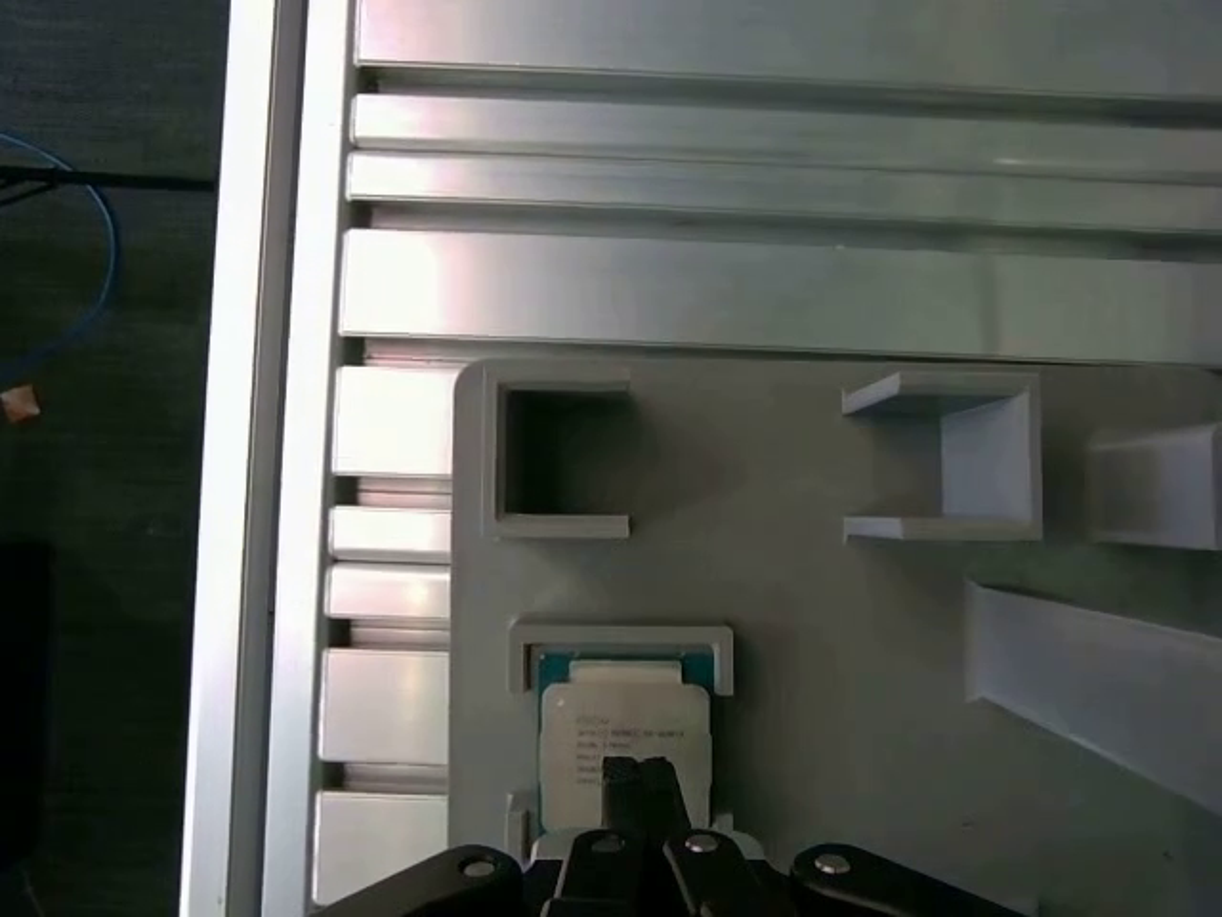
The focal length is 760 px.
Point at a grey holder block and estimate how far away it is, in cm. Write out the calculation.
Position in the image: (986, 411)
Endpoints: (942, 371), (942, 539)
Size in pixels = 539 − 371 = 168 px
Actual size ≈ 3.8 cm
Distance = focal length × actual size ÷ size in pixels = 760 × 3.8 ÷ 168 = 17.2 cm
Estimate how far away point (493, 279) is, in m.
0.215
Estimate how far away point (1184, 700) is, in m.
0.132
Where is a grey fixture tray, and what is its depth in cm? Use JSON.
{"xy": [850, 740], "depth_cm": 20.5}
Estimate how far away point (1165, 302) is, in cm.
21.7
